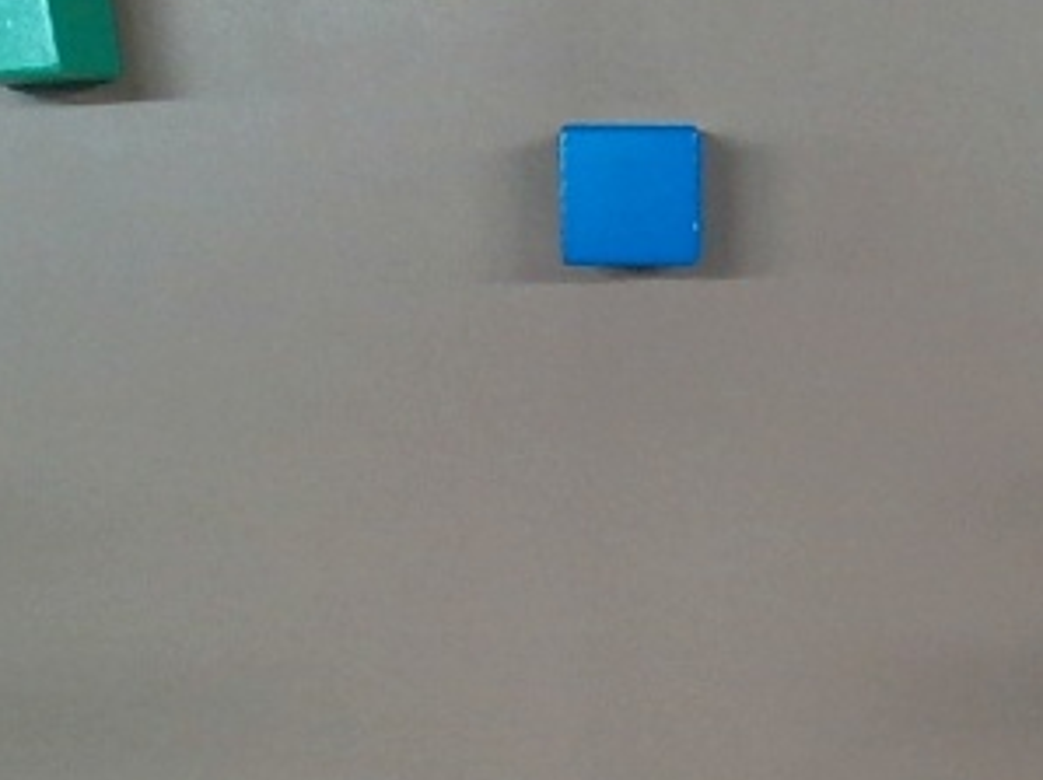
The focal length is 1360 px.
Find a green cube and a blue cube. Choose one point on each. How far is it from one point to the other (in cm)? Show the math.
Green cube: at (12, 1), depth ≈ 47.7 cm
Blue cube: at (628, 176), depth ≈ 49.0 cm
Gap in the image plane ≈ 22.6 cm
Depth gap = 49.0 − 47.7 = 1.3 cm
Total distance = √(gap in the image plane² + depth gap²) = √(22.6² + 1.3²) = 22.6 cm
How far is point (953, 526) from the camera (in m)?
0.57
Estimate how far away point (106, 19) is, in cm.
51.4
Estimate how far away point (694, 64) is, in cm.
52.3
